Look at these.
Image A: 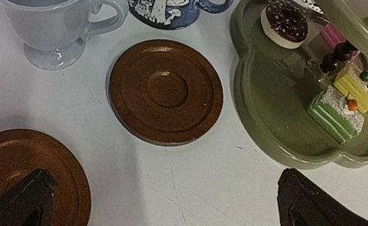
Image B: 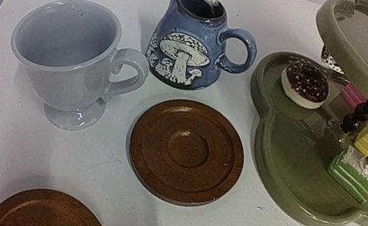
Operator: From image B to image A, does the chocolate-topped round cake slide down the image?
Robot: No.
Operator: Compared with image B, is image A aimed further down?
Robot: Yes.
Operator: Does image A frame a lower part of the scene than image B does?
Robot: Yes.
